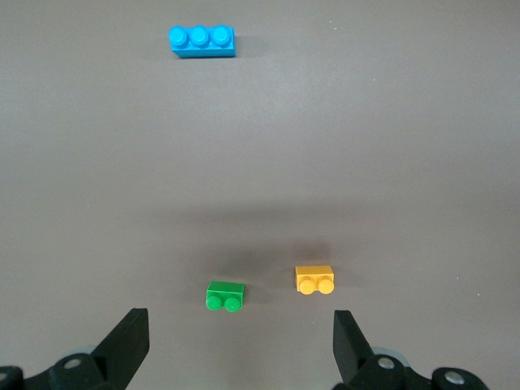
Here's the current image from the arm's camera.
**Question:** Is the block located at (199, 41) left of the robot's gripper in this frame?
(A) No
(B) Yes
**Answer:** (B) Yes

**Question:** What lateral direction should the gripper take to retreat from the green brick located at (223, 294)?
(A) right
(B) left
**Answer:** (A) right

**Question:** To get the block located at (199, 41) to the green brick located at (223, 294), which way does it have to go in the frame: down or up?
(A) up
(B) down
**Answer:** (B) down

